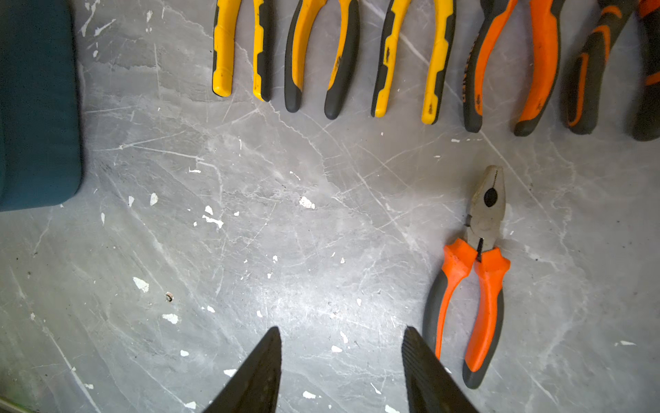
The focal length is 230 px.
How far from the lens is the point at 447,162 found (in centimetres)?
18.6

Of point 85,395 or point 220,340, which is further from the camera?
point 85,395

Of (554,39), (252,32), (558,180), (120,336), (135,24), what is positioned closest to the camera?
(554,39)

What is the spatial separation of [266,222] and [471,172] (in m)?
0.181

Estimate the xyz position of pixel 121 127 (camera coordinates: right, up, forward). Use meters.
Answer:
(-0.225, 0.078, 0.242)

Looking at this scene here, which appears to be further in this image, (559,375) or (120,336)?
(120,336)

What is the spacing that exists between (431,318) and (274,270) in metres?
0.141

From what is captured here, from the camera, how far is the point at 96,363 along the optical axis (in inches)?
10.60

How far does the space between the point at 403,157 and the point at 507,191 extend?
0.082m

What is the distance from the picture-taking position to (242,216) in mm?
223

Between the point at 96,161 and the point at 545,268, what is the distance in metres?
0.436

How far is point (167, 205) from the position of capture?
9.36 inches

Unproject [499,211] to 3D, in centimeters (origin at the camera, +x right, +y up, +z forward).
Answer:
(11.7, -0.2, 16.7)

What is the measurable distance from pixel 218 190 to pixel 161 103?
10.1cm

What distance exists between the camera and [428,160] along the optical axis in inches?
7.43

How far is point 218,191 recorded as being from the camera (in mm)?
226

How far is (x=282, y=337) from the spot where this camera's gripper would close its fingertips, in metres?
0.153

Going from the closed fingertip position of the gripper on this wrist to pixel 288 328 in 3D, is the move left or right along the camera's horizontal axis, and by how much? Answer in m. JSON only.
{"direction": "left", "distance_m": 0.046}

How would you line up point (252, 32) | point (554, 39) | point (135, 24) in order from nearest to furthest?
point (554, 39), point (252, 32), point (135, 24)

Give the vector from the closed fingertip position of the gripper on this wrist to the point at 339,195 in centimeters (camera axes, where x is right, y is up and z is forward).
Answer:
(0.2, 6.1, 10.9)

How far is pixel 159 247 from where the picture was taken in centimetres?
24.3

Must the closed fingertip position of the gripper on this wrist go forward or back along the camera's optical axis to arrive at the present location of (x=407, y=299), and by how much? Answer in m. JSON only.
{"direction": "forward", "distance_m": 0.104}

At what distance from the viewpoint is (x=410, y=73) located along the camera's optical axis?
7.35 inches

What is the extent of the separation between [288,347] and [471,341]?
0.161 meters

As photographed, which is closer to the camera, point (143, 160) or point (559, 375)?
point (559, 375)

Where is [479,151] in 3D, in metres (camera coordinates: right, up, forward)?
(0.111, 0.041, 0.181)

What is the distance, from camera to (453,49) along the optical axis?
180 millimetres
